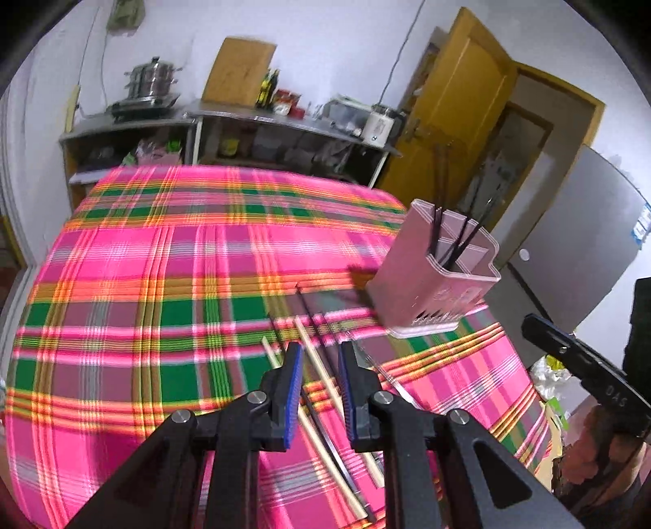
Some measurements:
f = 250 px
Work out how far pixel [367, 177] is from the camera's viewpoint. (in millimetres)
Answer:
1469
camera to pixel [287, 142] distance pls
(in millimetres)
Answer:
1353
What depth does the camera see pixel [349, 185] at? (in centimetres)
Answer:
64
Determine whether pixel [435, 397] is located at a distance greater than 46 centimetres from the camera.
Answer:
No.
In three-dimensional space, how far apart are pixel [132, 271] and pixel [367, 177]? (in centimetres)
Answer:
149
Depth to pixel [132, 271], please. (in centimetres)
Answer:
23
